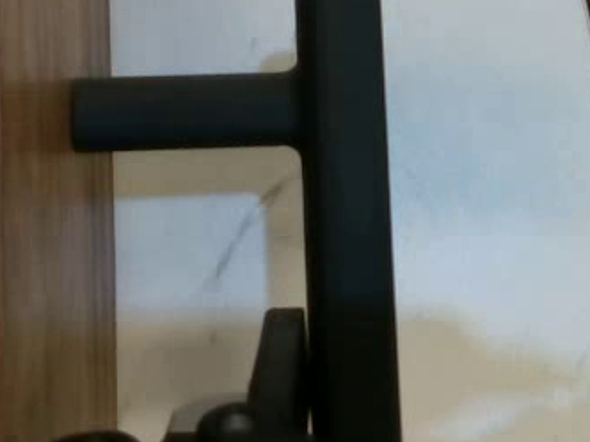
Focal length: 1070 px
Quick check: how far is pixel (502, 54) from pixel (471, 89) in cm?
around 1.2 centimetres

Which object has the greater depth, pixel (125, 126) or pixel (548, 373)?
pixel (548, 373)

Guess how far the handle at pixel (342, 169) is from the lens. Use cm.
around 16.8 centimetres

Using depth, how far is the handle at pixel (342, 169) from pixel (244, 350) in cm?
around 9.7 centimetres

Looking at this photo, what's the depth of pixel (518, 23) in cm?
around 26.1 centimetres

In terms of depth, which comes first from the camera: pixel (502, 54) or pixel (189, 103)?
pixel (189, 103)

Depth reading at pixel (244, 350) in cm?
around 25.5 centimetres

